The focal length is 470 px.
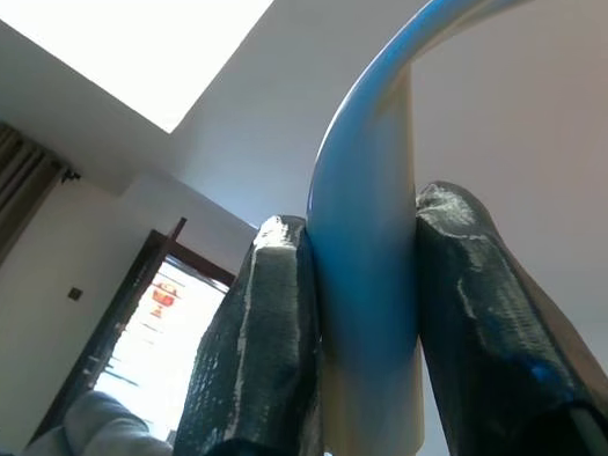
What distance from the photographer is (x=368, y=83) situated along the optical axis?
7.6 centimetres

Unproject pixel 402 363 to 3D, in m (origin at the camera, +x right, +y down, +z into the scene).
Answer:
(0.019, 0.026, 0.088)

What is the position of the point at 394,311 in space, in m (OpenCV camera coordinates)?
(0.016, 0.015, 0.084)

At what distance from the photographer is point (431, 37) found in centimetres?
7.3

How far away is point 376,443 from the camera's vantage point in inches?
3.63

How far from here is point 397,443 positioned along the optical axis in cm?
9.3

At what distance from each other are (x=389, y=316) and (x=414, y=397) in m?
0.021

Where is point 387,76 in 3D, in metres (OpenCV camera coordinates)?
(0.013, -0.024, 0.075)

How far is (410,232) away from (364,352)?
0.024 metres

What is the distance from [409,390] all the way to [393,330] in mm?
15

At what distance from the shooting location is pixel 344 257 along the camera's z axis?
0.081 m

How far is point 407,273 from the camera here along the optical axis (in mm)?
82

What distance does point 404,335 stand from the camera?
8.6 cm

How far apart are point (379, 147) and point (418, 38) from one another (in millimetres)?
18

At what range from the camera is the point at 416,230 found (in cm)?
8.3

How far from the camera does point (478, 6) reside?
0.070 meters
